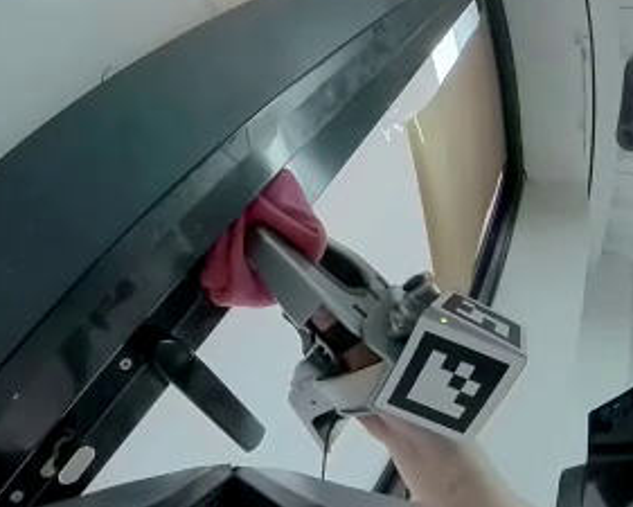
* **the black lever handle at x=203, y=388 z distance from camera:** 20.1 centimeters
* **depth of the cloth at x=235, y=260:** 24.0 centimeters
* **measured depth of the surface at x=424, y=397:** 19.6 centimeters
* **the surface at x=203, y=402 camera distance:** 19.9 centimeters
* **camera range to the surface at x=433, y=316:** 19.2 centimeters
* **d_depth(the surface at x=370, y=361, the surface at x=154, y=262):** 4.2 centimeters
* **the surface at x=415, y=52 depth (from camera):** 44.6 centimeters
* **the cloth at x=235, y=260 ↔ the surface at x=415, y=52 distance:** 40.2 centimeters
